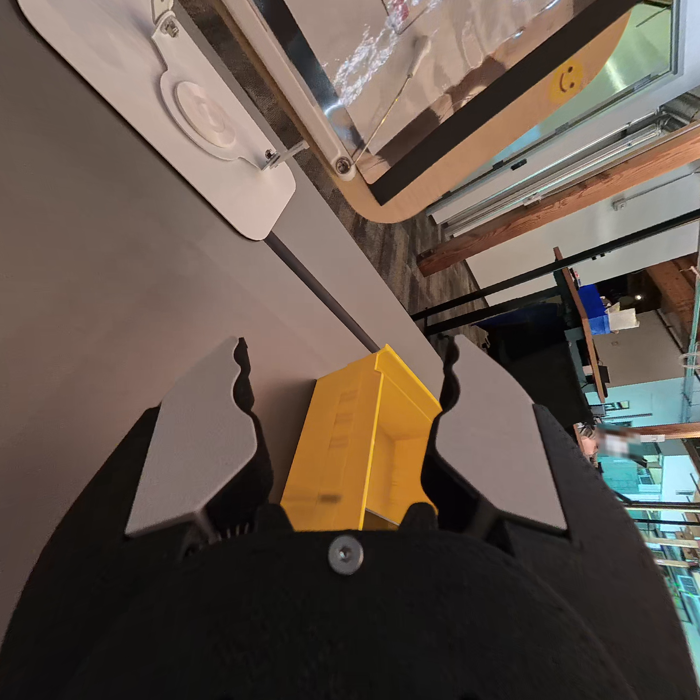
(1) How far is pixel (540, 271) from where the picture was taken (m)?
Solution: 1.64
(2) From the camera, how far is the white table @ (112, 302) (m)?
Solution: 0.20
(3) The white table @ (112, 302) and the yellow plastic bin @ (361, 436): distance (m)?
Solution: 0.21
(4) What depth would a depth sensor at the camera report for the yellow plastic bin @ (361, 436) (m)?
Solution: 0.24
(5) Relative to the camera, is pixel (160, 285) nearer than pixel (658, 163)?
Solution: yes
(6) How far does pixel (511, 321) sit from pixel (419, 214) (m)?
Solution: 1.83
(7) Pixel (679, 28) vs pixel (158, 21): is the first one farther from the camera?
Solution: yes
(8) Find the depth of pixel (419, 214). (Unit: m)
Solution: 3.64
